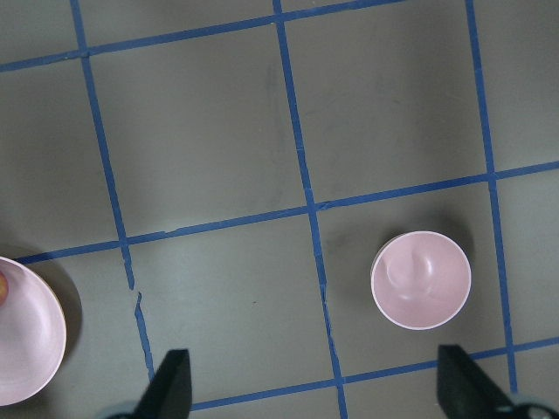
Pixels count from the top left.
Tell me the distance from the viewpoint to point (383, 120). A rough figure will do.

~20 inches

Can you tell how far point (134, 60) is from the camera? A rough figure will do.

~20 inches

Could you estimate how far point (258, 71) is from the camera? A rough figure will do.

~20 inches

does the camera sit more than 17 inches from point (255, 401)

yes

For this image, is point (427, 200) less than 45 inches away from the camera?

yes

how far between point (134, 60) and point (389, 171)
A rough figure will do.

~14 inches

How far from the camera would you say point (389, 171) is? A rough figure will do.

~20 inches

